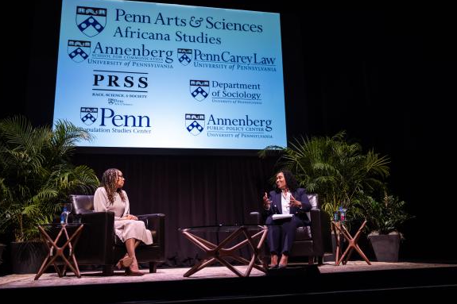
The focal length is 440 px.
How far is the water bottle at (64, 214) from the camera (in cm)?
406.6
